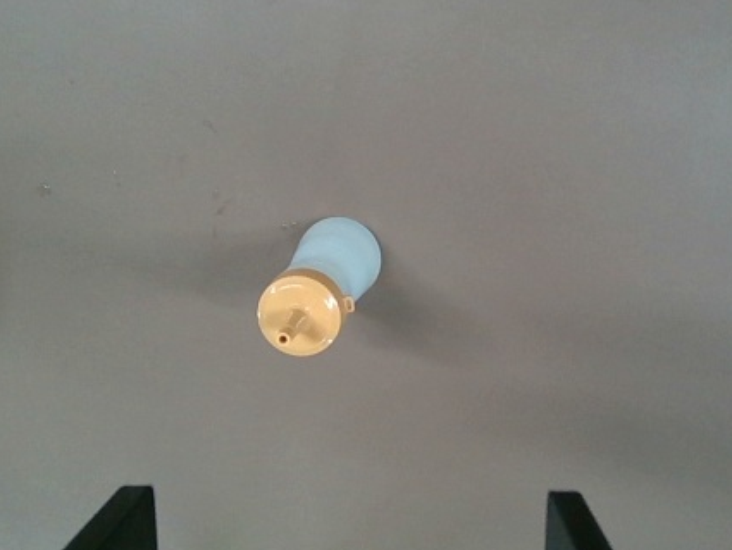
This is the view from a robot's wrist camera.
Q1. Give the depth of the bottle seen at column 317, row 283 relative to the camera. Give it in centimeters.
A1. 41.2 centimeters

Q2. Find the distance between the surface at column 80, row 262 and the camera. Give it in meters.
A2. 0.600 meters

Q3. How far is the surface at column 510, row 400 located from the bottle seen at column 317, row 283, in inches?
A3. 10.0 inches

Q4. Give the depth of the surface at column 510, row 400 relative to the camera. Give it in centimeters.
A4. 58.1 centimeters

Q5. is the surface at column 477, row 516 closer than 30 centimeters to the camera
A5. no

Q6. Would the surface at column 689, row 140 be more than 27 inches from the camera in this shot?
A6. no

